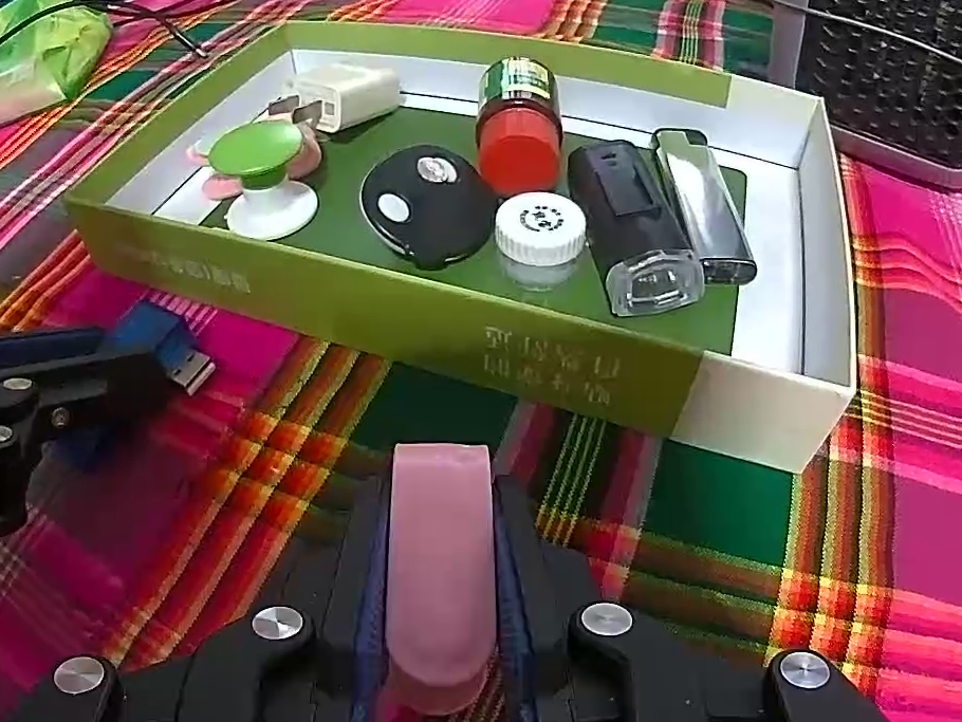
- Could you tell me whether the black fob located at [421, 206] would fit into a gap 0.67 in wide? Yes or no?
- no
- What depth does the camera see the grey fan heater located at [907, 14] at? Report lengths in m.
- about 0.177 m
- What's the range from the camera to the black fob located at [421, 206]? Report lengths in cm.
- about 19.7 cm
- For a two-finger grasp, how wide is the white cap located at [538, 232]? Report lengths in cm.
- about 2.6 cm
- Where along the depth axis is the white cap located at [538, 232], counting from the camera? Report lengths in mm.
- about 182 mm
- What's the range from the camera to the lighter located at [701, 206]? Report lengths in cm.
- about 19.7 cm
